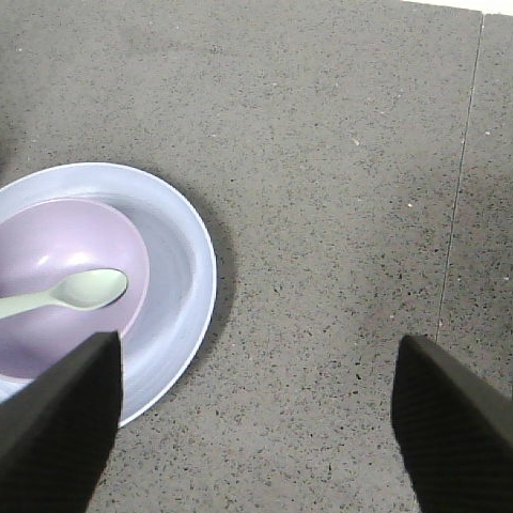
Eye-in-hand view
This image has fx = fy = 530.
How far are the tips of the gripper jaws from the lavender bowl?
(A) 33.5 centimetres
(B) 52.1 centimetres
A

